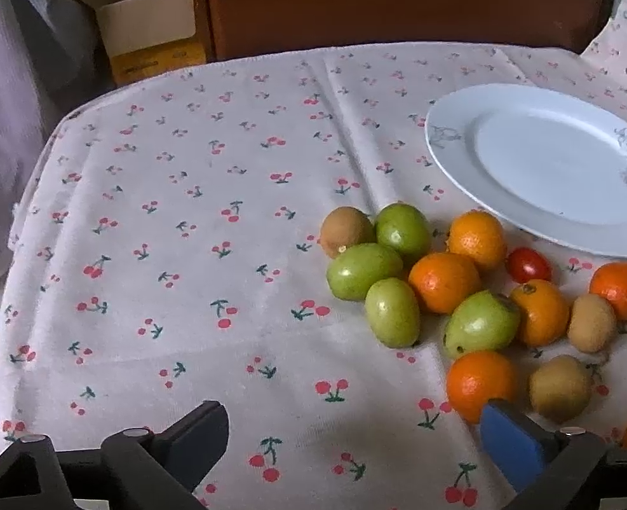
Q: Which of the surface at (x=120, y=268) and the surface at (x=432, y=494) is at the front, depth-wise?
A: the surface at (x=432, y=494)
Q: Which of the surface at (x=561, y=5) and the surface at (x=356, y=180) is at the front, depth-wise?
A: the surface at (x=356, y=180)
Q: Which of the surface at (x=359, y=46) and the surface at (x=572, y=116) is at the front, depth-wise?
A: the surface at (x=572, y=116)
